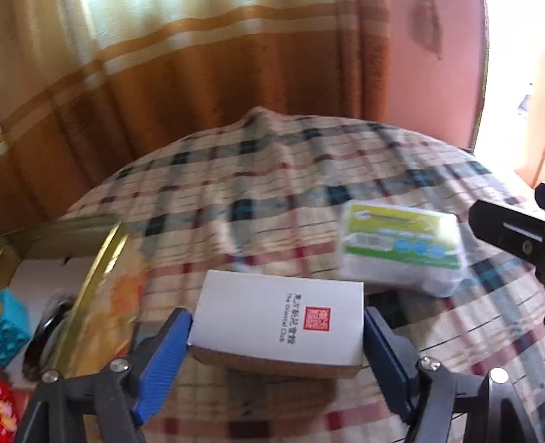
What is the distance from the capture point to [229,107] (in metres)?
0.55

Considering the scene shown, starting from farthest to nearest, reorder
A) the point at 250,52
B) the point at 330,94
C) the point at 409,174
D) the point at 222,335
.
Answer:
the point at 330,94 > the point at 250,52 > the point at 409,174 > the point at 222,335

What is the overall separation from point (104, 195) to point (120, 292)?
184 mm

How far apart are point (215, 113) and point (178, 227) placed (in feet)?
1.36

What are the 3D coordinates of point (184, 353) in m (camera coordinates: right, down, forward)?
(-0.038, 0.055, 0.097)

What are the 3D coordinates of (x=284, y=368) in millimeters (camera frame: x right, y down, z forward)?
(5, 61, 97)

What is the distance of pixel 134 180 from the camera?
10.79 inches

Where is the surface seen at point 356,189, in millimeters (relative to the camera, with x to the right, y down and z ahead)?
(71, -28, 213)

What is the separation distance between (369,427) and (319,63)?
0.60m

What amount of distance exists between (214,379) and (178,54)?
0.55 m

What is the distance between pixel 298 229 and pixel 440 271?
0.10 metres

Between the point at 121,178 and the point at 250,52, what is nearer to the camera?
the point at 121,178

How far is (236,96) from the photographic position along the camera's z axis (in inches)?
20.68

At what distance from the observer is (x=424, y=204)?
18.7 centimetres

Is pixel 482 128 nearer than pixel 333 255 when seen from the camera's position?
No

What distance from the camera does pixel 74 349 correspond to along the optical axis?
86mm

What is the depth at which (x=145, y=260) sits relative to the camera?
0.19 meters

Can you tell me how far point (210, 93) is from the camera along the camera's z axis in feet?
1.67

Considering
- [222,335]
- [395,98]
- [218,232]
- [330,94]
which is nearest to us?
[222,335]

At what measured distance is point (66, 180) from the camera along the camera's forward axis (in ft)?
1.70

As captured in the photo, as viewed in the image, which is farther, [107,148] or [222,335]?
[107,148]

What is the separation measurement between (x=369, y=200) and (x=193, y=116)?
467mm

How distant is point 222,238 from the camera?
18.8 centimetres
